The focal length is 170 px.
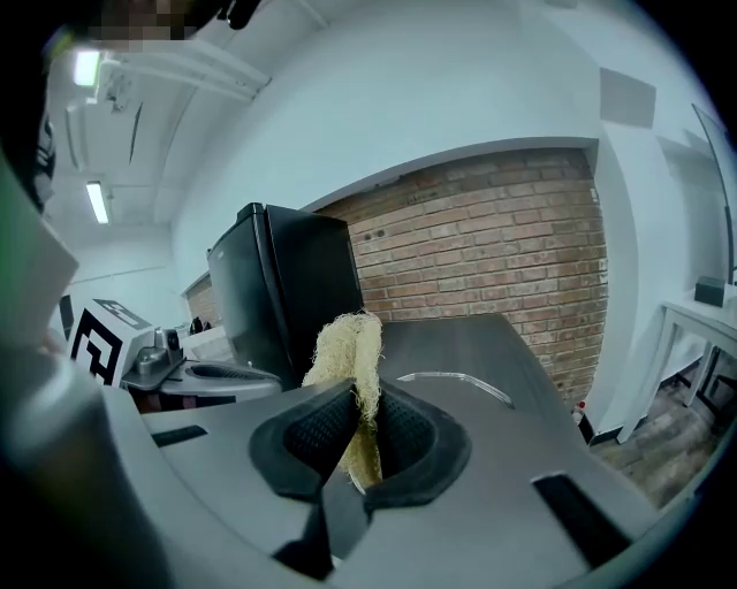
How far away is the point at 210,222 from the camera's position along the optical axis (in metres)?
1.37

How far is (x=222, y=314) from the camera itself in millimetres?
506

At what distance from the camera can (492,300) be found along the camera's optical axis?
656 millimetres

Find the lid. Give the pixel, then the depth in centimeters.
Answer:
(481, 384), 30.7 centimeters

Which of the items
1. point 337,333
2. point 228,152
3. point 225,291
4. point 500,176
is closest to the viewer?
point 337,333

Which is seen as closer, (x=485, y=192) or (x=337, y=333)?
(x=337, y=333)

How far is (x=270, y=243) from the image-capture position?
35.7cm

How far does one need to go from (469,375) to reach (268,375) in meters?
0.41

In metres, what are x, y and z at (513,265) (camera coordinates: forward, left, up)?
(0.594, -0.610, 0.107)

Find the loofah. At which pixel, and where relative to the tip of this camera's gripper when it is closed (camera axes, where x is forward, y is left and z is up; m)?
(350,350), offset (0.012, 0.004, 0.011)

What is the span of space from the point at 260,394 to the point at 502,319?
2.564ft

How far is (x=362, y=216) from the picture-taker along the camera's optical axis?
0.84 metres

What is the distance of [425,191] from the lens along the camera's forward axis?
692 mm

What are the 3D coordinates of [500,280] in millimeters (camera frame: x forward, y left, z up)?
(628, -566, 45)

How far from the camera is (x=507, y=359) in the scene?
357mm

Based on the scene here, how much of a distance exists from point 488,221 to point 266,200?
1.22m

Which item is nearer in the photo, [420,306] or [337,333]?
[337,333]

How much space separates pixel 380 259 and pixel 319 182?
486mm

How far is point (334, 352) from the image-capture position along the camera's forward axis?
4.83 inches
